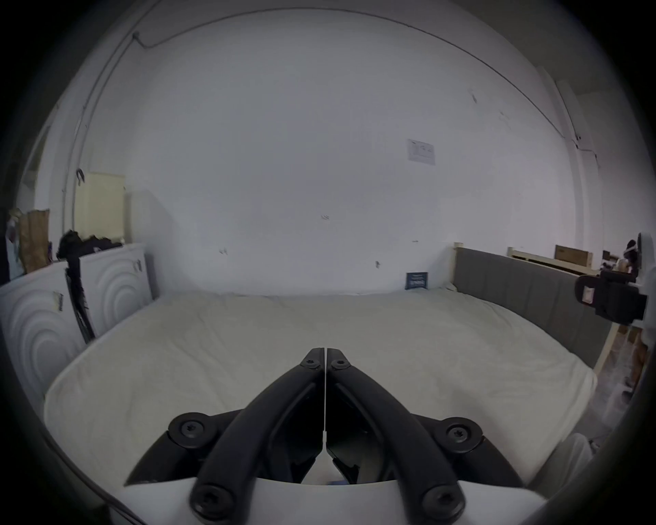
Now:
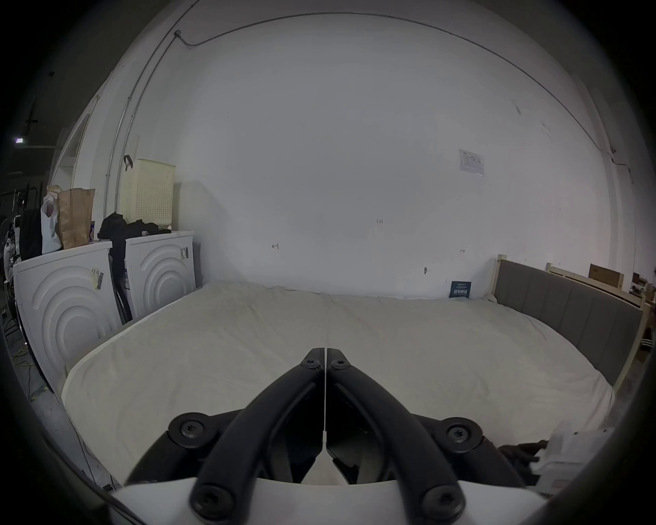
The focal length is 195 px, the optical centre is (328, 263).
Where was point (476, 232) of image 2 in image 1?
[429, 222]
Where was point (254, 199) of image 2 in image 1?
[200, 205]
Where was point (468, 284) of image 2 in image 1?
[425, 274]
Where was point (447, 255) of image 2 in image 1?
[399, 247]
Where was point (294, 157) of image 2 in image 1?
[238, 159]
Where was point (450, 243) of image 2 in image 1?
[402, 235]
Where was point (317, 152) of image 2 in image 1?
[261, 152]
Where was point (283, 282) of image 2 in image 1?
[235, 287]
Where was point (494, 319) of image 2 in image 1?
[452, 308]
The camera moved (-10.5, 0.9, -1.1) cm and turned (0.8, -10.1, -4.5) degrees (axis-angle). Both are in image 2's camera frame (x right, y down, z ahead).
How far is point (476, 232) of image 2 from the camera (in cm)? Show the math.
Same point in image 1: (429, 222)
Lens distortion: too large to triangulate
Depth by eye ≈ 110.2 cm
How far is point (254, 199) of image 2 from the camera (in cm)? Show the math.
Same point in image 1: (200, 205)
Lens distortion: too large to triangulate
Depth by eye ≈ 118.4 cm
